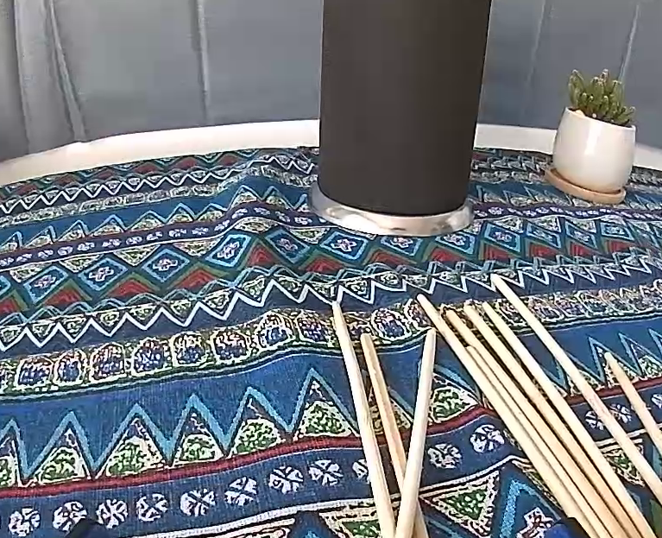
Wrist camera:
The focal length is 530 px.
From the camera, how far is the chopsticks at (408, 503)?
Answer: About 15.0 centimeters.
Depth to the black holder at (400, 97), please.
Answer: About 30.7 centimeters.
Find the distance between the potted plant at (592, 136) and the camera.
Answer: About 43.1 centimeters.
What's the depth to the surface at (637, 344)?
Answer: About 24.5 centimeters.
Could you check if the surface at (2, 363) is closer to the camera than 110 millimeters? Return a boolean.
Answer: False
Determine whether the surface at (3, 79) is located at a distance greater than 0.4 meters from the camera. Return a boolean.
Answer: True
